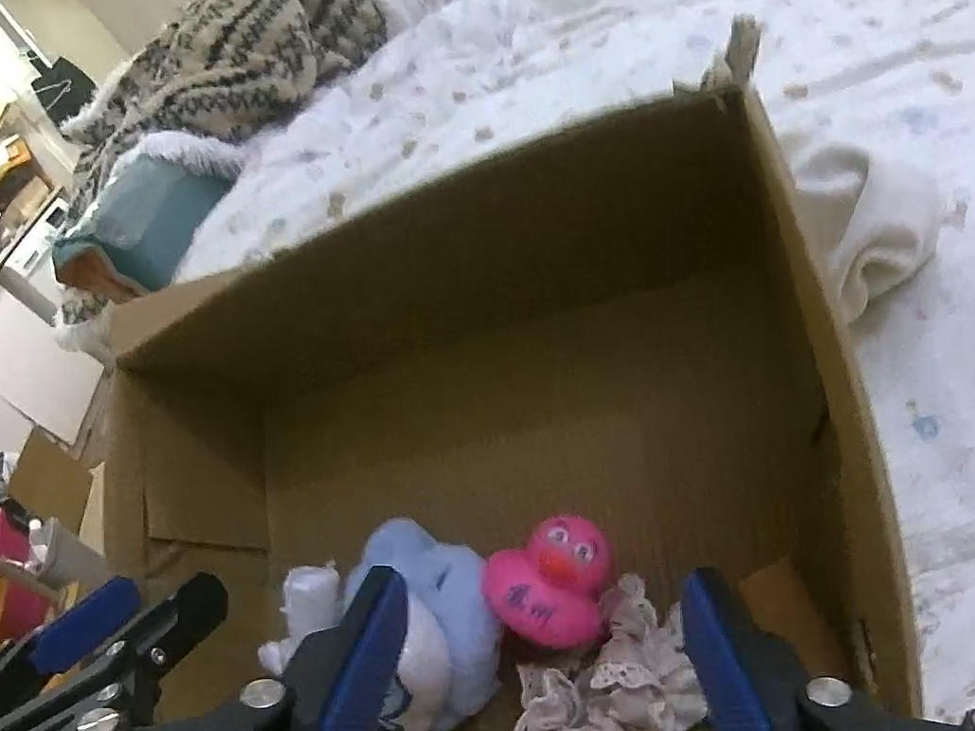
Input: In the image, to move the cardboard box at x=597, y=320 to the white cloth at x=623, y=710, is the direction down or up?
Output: down
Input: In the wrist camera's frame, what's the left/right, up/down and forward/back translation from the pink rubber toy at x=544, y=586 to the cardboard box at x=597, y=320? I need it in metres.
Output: right 0.022 meters / up 0.097 meters / forward 0.054 meters
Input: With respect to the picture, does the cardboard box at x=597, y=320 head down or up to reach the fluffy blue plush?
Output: down
